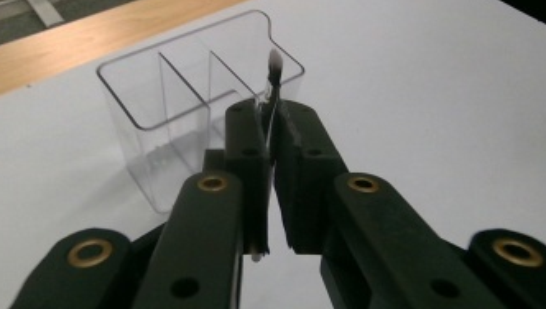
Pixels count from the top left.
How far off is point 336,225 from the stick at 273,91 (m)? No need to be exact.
0.05 metres.
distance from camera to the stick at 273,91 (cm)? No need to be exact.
11 centimetres.
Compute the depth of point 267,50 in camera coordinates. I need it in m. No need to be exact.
0.28 metres.
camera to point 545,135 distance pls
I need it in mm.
391 millimetres.
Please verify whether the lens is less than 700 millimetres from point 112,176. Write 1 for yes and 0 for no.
1
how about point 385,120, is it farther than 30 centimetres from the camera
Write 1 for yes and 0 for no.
1
